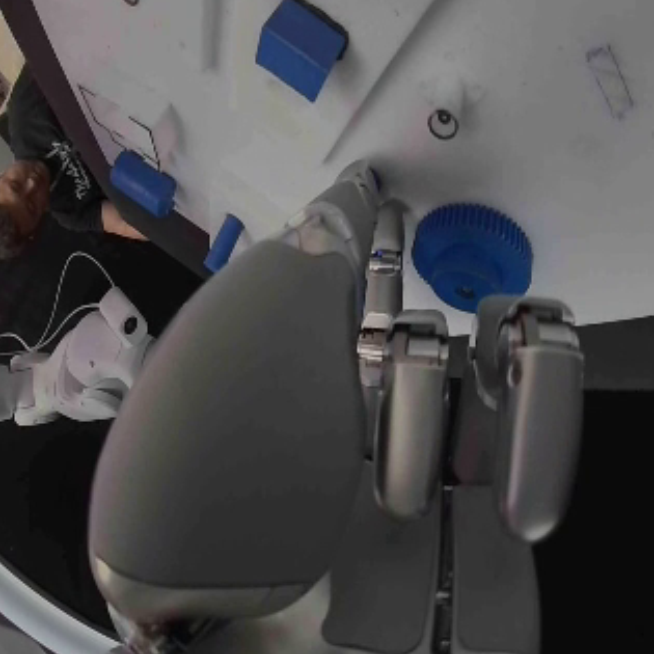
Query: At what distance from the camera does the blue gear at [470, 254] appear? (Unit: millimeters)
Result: 116
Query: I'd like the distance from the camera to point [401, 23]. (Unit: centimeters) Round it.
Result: 6
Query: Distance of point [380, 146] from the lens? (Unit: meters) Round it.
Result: 0.11
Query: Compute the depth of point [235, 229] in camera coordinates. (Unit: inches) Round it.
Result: 8
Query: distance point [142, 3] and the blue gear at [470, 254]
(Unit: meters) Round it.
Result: 0.17
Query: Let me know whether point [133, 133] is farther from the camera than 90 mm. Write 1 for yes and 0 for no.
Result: 1
